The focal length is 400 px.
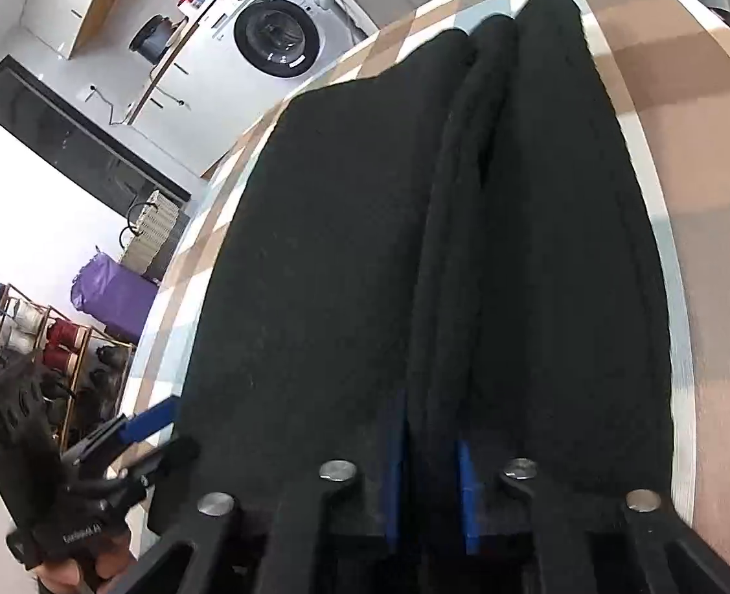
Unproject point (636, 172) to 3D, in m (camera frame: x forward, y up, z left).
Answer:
(0.135, 0.054, -0.115)

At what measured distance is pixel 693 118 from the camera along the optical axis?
0.127 m

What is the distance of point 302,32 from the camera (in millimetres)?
1947

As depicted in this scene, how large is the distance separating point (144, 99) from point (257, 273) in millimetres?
3448

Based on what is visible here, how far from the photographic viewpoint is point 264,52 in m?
2.122

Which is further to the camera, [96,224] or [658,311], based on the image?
[96,224]

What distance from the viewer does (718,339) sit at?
90 millimetres

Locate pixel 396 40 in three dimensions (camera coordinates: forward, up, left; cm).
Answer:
(43.7, 33.1, -2.9)

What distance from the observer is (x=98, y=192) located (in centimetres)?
311.8

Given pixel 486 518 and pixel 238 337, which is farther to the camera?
pixel 238 337

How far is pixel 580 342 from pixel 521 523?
2.84 inches

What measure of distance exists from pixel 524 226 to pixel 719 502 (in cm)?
12.2

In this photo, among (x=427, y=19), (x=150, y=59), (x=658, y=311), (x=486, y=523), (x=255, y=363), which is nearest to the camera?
(x=486, y=523)

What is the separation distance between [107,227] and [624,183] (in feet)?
8.356

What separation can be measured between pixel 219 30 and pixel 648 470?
2.811 m

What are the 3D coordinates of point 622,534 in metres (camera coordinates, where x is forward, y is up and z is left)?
(0.051, -0.044, -0.045)

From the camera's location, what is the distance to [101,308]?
63.00 inches

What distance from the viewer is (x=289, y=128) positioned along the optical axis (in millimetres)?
266

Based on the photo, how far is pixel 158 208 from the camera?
1.682 metres

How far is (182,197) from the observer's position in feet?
11.002

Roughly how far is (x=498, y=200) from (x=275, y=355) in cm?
11.7

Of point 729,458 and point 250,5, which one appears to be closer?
point 729,458

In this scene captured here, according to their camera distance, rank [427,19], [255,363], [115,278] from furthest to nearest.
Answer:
[115,278] > [427,19] > [255,363]
